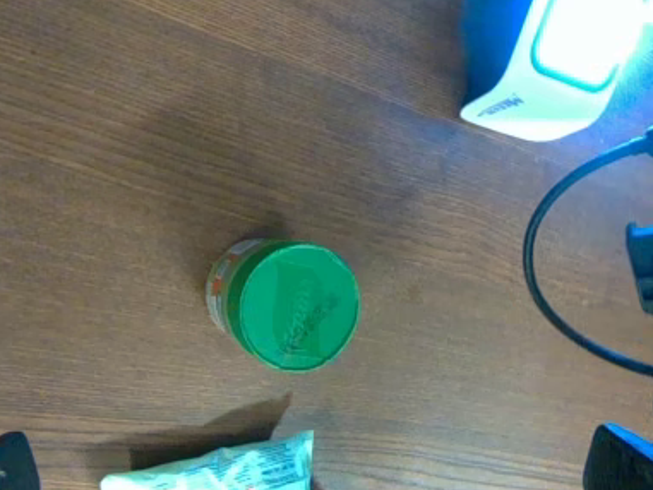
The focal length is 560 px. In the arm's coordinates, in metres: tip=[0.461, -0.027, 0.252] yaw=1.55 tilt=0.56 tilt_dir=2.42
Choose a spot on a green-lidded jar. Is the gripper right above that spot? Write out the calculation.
Green-lidded jar: at (281, 281)
Where the gripper would land: (153, 304)
Offset right in the image ≈ 0.053 m
Offset up in the image ≈ 0.018 m
Image right, in the arm's axes = (cos(yaw), sin(yaw)) = (cos(1.55), sin(1.55)) = (0.021, 1.000)
Image up, in the arm's axes = (-sin(yaw), cos(yaw)) = (-1.000, 0.021)
Move = offset right × image right + offset up × image up = 0.053 × (0.021, 1.000) + 0.018 × (-1.000, 0.021) = (-0.017, 0.053) m
Goal = tip + move = (0.461, -0.027) + (-0.017, 0.053) = (0.444, 0.026) m
Distance to move = √((-0.017)² + 0.053²) = 0.056 m
Lined up (within 0.02 m)? 0.056 ≥ 0.02, so no
